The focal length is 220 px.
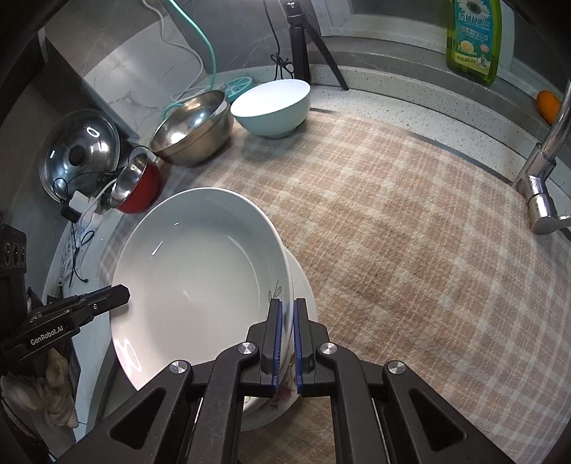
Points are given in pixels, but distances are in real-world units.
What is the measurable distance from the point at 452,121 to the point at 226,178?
38.4cm

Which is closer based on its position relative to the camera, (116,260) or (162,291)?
(162,291)

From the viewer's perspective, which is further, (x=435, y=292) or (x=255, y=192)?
(x=255, y=192)

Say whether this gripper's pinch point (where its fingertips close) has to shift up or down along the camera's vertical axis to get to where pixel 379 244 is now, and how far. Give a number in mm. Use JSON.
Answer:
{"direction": "up", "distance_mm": 40}

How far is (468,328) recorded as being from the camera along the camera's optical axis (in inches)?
5.28

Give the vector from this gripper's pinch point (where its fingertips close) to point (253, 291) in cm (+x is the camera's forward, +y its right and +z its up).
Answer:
(2.3, -2.5, 0.6)

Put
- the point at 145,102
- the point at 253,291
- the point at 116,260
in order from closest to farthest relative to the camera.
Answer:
the point at 253,291 → the point at 116,260 → the point at 145,102

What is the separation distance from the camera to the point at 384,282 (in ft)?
0.57

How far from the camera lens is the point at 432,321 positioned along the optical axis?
0.15 meters

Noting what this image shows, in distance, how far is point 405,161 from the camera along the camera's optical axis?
21.1 centimetres

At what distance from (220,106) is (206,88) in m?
0.26

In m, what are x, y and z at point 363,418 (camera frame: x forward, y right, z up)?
(0.044, 0.021, -0.046)

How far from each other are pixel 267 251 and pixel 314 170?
14.0 cm

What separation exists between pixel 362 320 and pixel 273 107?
250 mm

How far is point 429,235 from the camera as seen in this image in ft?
0.57

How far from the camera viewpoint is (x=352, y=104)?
32.0 centimetres

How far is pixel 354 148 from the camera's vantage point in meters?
0.24

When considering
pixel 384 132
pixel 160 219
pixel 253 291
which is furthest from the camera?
pixel 384 132

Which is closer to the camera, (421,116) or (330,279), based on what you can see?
(330,279)

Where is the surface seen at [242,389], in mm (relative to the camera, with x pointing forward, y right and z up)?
(64, -15, -49)

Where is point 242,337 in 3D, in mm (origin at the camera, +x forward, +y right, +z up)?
(144, -31, -62)

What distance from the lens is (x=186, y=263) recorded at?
178mm

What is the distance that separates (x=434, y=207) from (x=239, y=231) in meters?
0.19

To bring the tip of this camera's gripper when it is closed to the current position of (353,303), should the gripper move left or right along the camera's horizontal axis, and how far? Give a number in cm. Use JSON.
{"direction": "right", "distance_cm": 5.5}

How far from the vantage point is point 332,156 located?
241mm

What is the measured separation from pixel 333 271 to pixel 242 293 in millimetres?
82

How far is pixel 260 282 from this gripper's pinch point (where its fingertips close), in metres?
0.03
